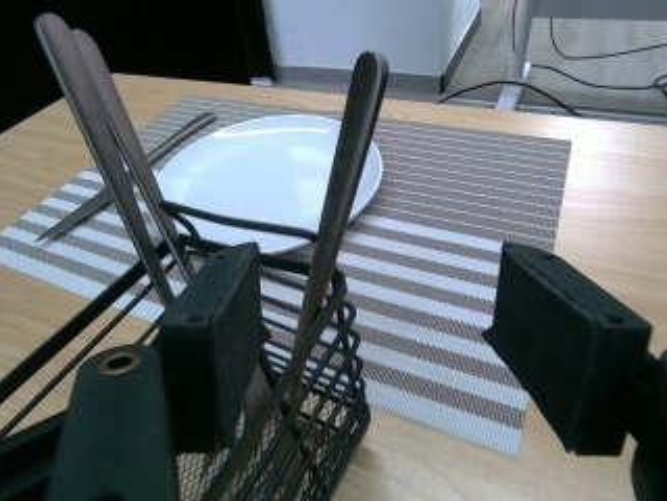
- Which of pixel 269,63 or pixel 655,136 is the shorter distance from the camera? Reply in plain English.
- Looks like pixel 655,136.
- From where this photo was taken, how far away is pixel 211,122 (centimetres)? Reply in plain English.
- I'd estimate 51.2 cm.
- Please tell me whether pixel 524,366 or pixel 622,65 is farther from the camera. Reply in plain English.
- The more distant is pixel 622,65.
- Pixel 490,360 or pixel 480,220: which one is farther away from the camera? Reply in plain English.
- Pixel 480,220 lies farther out.
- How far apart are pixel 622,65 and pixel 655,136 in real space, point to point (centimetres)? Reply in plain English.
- Straight line: 182.6 cm.
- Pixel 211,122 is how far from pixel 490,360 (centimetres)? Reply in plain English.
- That's roughly 39.9 cm.
